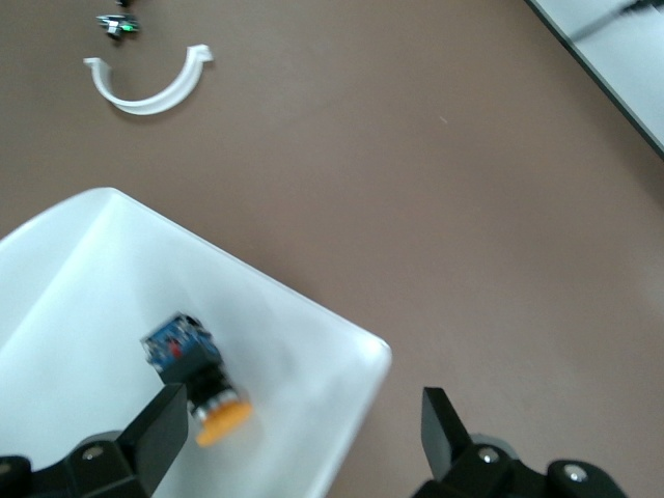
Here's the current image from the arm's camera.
### How far is the button at x=192, y=371 from me, looking through this camera? In cm, please.
~26.0 cm.

### Of point x=370, y=282 and point x=171, y=379, which lies nearer to the camera?
Point x=171, y=379.

### Measure how far the button at x=192, y=371 and point x=88, y=148 are from each other. In cm, please.
~46.6 cm.

### Say the depth of point x=88, y=148. In cm, please.
~57.3 cm.

